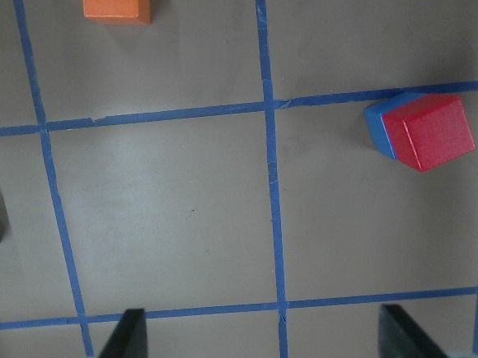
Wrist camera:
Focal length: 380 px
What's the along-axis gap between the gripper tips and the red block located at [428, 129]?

6.6 in

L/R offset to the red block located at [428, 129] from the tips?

5.9 in to the right

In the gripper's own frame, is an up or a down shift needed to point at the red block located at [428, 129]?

up

